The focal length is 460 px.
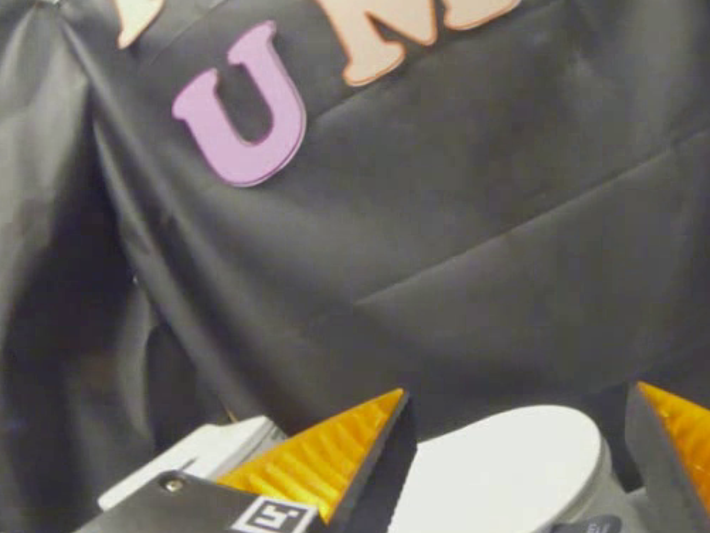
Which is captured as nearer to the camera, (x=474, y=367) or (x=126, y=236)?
(x=474, y=367)

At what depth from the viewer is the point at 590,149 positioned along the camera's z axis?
2.306 feet

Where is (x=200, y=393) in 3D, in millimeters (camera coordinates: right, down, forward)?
(-346, 302, 922)

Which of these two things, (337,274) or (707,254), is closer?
(707,254)

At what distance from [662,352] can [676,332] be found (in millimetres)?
53

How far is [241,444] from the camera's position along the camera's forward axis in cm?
69.4

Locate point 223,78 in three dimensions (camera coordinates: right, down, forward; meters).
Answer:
(-0.326, -0.451, 0.940)

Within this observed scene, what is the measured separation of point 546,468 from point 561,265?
0.433m

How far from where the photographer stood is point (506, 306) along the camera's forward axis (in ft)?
2.661

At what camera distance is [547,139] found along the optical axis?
2.391 feet

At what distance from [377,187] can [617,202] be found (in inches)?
17.39

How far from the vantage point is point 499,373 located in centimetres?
84.1

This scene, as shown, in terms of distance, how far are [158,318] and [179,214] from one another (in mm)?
283

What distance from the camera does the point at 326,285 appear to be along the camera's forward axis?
0.938 m

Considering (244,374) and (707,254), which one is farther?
(244,374)

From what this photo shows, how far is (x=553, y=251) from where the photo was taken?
762 mm

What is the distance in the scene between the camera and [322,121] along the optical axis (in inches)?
34.17
